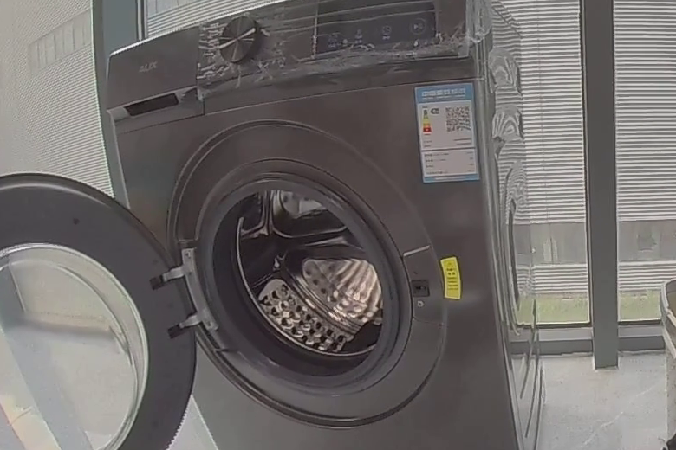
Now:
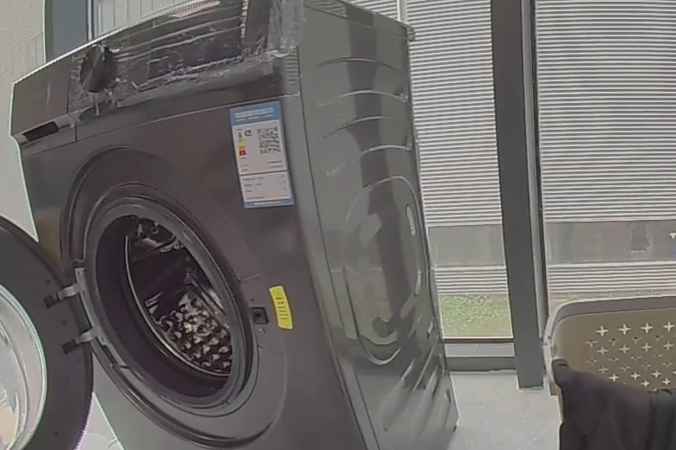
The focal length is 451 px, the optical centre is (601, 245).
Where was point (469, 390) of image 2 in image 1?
[550, 372]
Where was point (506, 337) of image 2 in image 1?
[580, 322]
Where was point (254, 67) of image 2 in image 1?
[450, 49]
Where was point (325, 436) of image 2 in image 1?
[471, 406]
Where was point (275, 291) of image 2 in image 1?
[446, 262]
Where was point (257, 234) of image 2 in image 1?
[431, 209]
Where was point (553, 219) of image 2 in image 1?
[626, 209]
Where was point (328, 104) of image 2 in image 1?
[495, 90]
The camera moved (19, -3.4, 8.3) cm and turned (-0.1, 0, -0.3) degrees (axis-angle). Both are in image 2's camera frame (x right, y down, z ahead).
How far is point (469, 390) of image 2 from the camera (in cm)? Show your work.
Same point in image 1: (550, 372)
Lens distortion: too large to triangulate
Depth by eye ≈ 110.7 cm
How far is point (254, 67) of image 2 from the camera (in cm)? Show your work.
Same point in image 1: (450, 49)
Lens distortion: too large to triangulate
Depth by eye ≈ 37.1 cm
